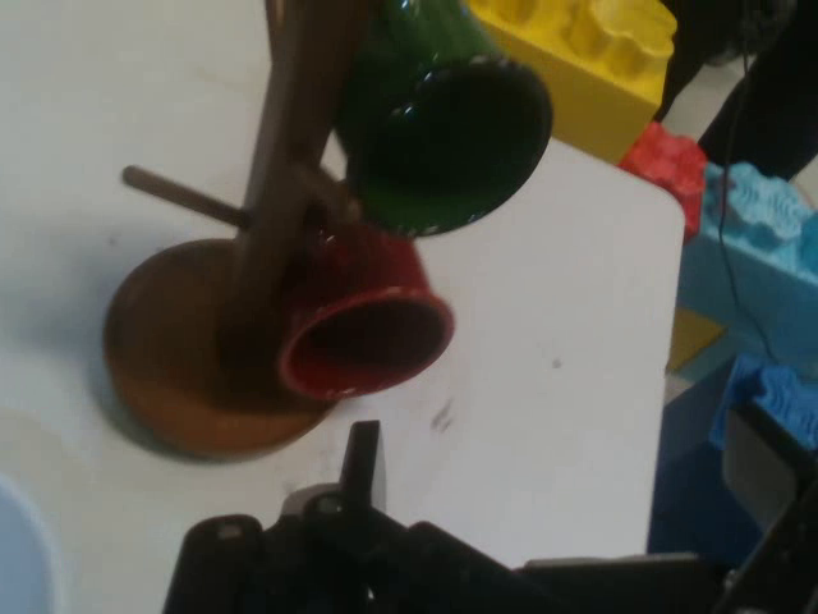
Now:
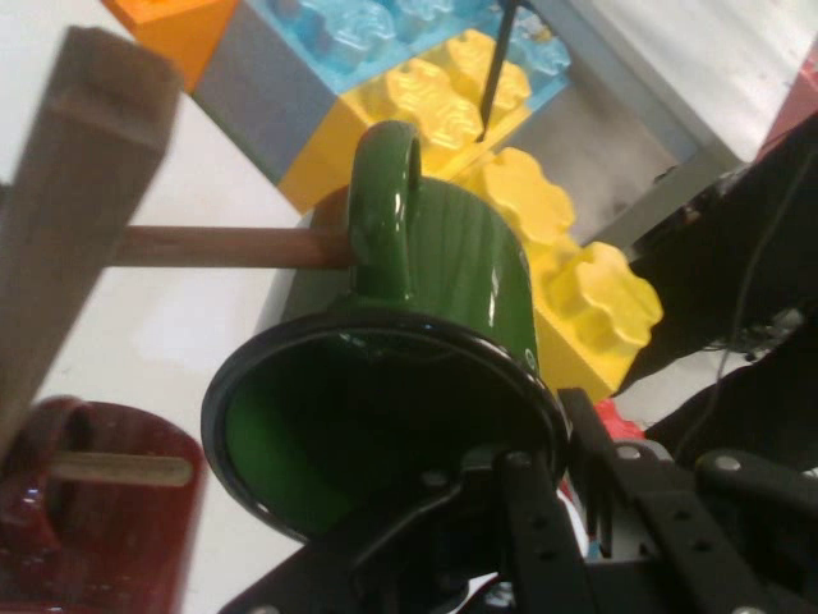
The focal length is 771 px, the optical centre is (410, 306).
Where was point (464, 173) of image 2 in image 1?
out of view
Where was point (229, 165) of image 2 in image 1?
hidden
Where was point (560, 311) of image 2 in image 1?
[588, 54]
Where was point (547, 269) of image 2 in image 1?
[563, 23]
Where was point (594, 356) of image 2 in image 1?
[631, 82]
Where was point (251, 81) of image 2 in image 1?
out of view
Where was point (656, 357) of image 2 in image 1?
[685, 66]
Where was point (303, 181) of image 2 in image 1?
hidden
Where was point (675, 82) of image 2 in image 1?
out of view
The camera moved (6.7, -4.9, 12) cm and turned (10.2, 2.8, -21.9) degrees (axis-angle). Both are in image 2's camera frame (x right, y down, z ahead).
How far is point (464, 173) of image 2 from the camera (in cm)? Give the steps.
Same point in image 1: out of view, so can't triangulate
Estimated depth ≈ 89.7 cm
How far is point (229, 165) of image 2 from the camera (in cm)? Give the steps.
Same point in image 1: hidden, so can't triangulate
Estimated depth ≈ 57.2 cm
